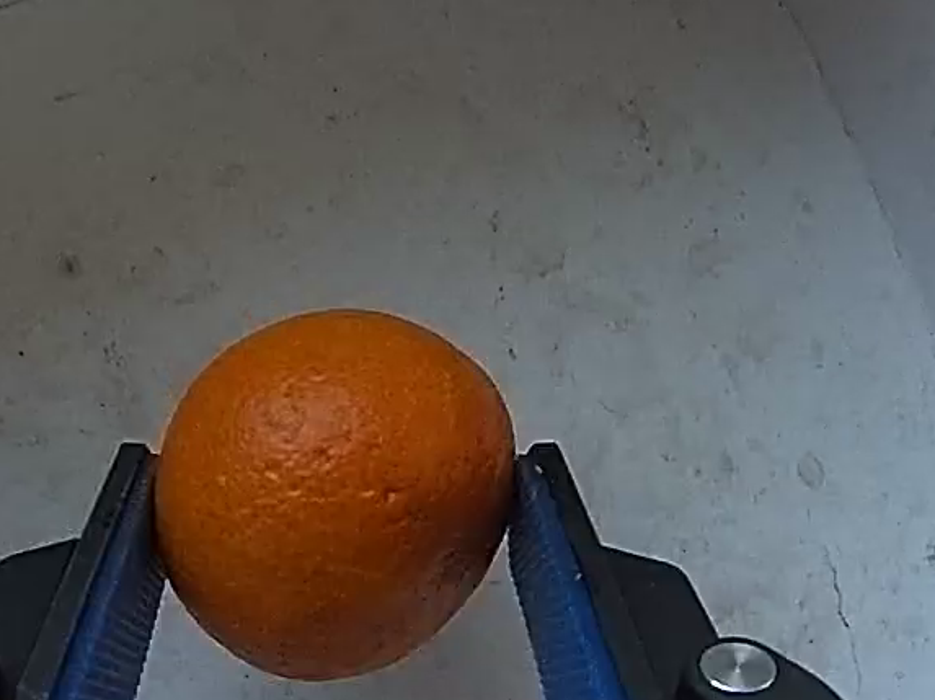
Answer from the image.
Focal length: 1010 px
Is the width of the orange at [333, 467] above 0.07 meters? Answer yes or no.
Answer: no
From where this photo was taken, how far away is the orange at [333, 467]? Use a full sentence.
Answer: The depth of the orange at [333, 467] is 99 millimeters.
